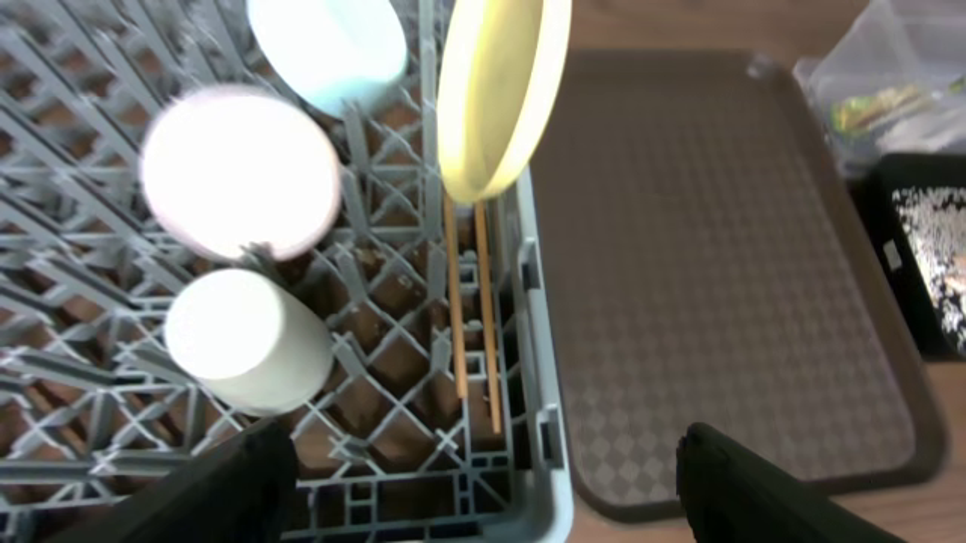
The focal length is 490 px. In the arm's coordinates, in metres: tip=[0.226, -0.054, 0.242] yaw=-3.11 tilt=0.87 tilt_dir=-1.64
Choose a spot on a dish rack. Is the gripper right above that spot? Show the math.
Dish rack: at (545, 411)
Where the gripper would land: (439, 472)
Error right in the picture ≈ 0.052 m
Error up in the picture ≈ 0.029 m
Picture right, in the arm's axes = (cos(yaw), sin(yaw)) = (cos(-3.11), sin(-3.11)) = (-1.000, -0.032)
Picture up, in the arm's axes = (-sin(yaw), cos(yaw)) = (0.032, -1.000)
Move = error right × picture right + error up × picture up = 0.052 × (-1.000, -0.032) + 0.029 × (0.032, -1.000) = (-0.051, -0.031) m
Goal = tip + move = (0.226, -0.054) + (-0.051, -0.031) = (0.175, -0.085) m
Distance to move = √((-0.051)² + (-0.031)²) = 0.060 m
Lined up (within 0.02 m)? 0.060 ≥ 0.02, so no
